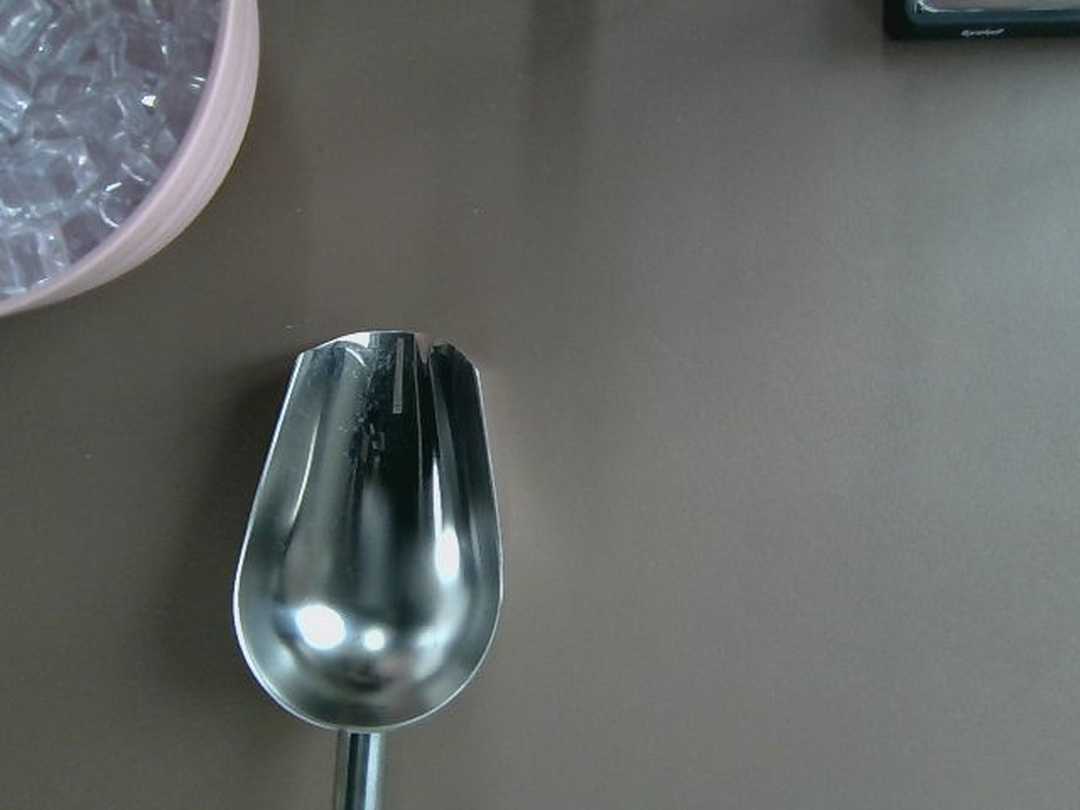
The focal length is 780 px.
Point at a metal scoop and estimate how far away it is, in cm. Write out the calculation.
Position in the image: (368, 591)
Edges: (335, 728), (428, 340)
Size in the image = √((428 - 335)² + (728 - 340)²) = 399 px
Real size ≈ 15.0 cm
Distance from the camera = focal length × real size / size in the image = 780 × 15.0 / 399 = 29.3 cm
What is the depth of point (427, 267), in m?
0.32
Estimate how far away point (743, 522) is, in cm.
32.3
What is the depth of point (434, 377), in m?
0.31
